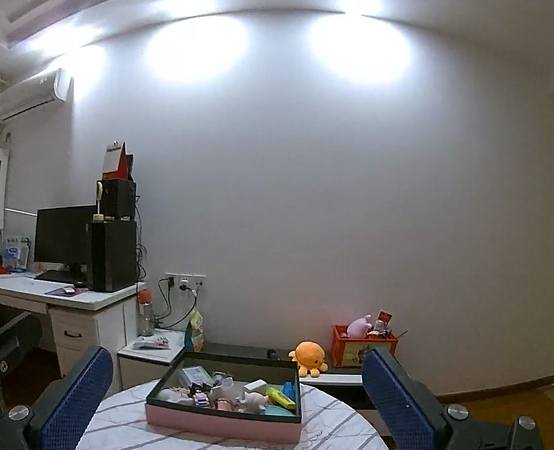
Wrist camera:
[request] Let me check the distance from the surface at 169,183 to the surface at 361,202. Use centimeters.
[reply] 109 centimeters
[request] Tell me the distance from the viewpoint to the surface at 2,334. Use centimeters.
[reply] 8 centimeters
[request] How far back from the lens is the surface at 22,259? Use centimeters.
[reply] 163 centimeters
[request] From where the camera stands, is the surface at 169,183 or the surface at 138,361 closer?
[reply] the surface at 138,361
